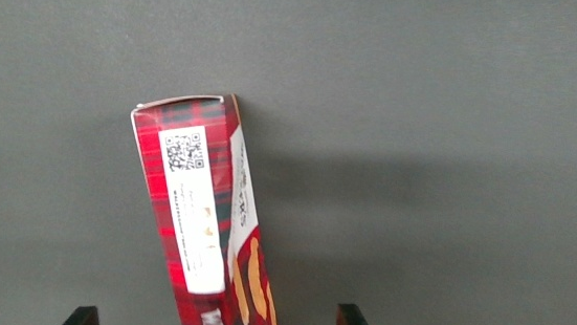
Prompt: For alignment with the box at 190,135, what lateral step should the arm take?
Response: Close to 11 millimeters to the left.

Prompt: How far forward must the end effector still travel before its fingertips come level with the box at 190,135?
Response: 17 millimeters or so.

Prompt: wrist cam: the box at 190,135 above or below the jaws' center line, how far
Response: Target offset 68 millimeters up.

